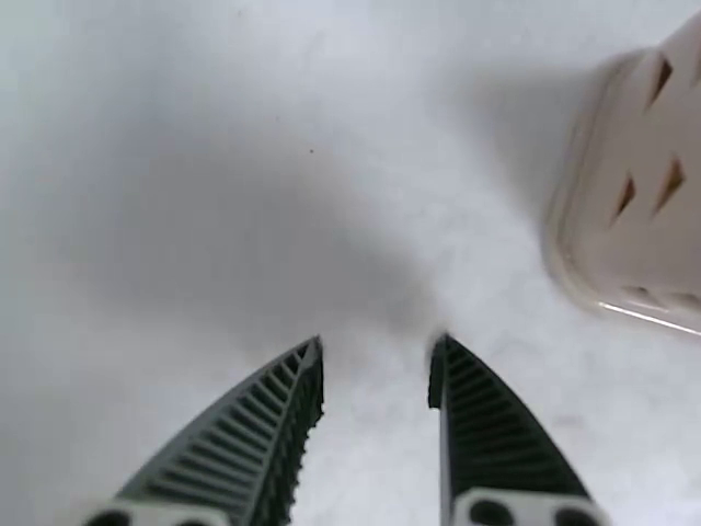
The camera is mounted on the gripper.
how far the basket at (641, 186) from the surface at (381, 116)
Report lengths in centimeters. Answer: 6.8 centimeters
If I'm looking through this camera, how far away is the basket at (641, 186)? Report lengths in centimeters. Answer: 10.1 centimeters
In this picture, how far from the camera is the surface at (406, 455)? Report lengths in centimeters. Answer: 15.0 centimeters
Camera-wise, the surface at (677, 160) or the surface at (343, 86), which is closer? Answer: the surface at (677, 160)
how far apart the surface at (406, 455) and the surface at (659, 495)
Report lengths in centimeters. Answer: 7.8 centimeters
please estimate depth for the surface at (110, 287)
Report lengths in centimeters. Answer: 14.7 centimeters
